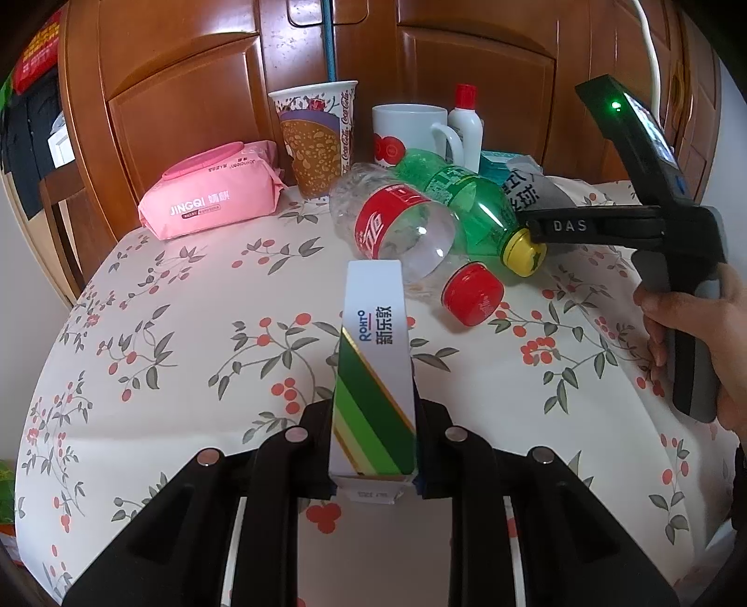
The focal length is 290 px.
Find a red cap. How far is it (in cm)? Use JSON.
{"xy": [473, 294], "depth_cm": 13.7}
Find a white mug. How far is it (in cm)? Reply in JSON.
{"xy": [411, 135], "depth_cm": 24.3}
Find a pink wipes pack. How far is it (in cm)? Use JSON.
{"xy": [214, 200], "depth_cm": 24.7}
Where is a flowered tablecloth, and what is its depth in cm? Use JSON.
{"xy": [187, 350], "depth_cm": 16.5}
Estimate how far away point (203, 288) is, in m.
0.208
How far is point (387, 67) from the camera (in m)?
0.243
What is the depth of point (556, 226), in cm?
13.6
